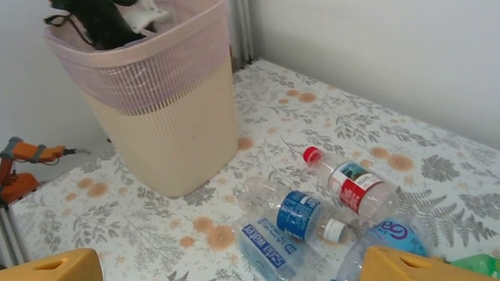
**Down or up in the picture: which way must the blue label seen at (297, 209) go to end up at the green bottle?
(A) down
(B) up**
(A) down

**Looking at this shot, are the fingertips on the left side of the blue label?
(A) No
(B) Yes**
(B) Yes

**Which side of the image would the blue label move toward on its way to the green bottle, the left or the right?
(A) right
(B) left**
(A) right

